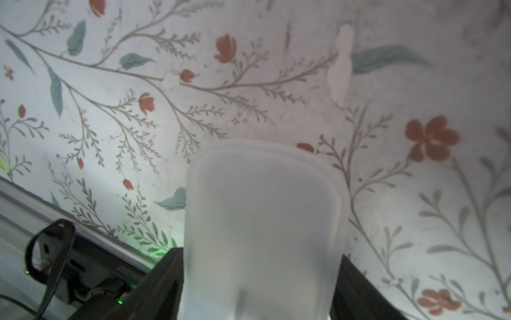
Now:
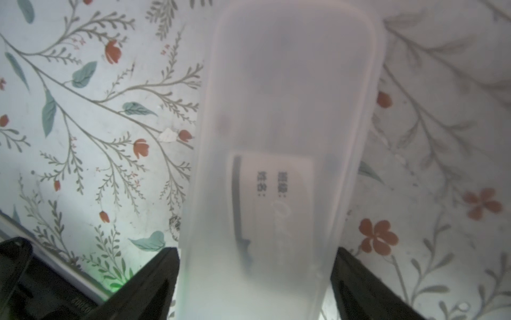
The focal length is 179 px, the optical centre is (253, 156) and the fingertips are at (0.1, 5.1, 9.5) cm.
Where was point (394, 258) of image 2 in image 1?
[456, 162]
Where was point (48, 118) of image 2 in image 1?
[56, 97]
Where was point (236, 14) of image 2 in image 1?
out of view
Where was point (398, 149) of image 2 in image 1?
[451, 14]
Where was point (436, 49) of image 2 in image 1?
out of view
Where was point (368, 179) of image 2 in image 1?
[411, 67]
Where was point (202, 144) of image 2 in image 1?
[206, 80]
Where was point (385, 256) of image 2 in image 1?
[443, 161]
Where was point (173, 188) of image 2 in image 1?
[186, 139]
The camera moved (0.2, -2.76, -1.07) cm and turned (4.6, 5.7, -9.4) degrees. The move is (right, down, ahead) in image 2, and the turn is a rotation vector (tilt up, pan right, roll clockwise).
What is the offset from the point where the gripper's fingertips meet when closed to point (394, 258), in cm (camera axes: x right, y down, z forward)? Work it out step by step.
Same point in image 1: (456, 162)
Lens distortion: small, but non-square pixels can throw off triangulation
Depth ≈ 9.2 cm
Right of the camera ≈ 7.3 cm
Down from the camera ≈ 4.9 cm
From the fingertips = (right, down, depth) - fingertips = (7.3, 4.9, 9.2) - (0.1, 5.1, 9.5) = (7.2, -0.2, -0.3) cm
Is that point where the fingertips would close? no
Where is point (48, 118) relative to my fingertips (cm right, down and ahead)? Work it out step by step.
Same point in image 1: (56, 97)
Lens distortion: small
Without the rotation = (56, 97) rotated by (-4.6, -5.7, 9.4) degrees = (32, 71)
Shift in y = 71 - 118 = -47 px
Pixels from centre = 71 - 156 = -85 px
Depth = (focal length · move down - pixels from centre · move ahead) / shift = (179 · (-2.76) - (-85) · (-1.07)) / (-47) = (-494.04 - 90.95) / (-47) = -584.99 / (-47) = 12.4 cm
Right of the camera ≈ -14.3 cm
Down from the camera ≈ -2.4 cm
From the fingertips = (right, down, depth) - fingertips = (-14.3, -2.4, 12.4) - (0.1, 5.1, 9.5) = (-14.4, -7.5, 2.9) cm
Is that point where the fingertips would close? no
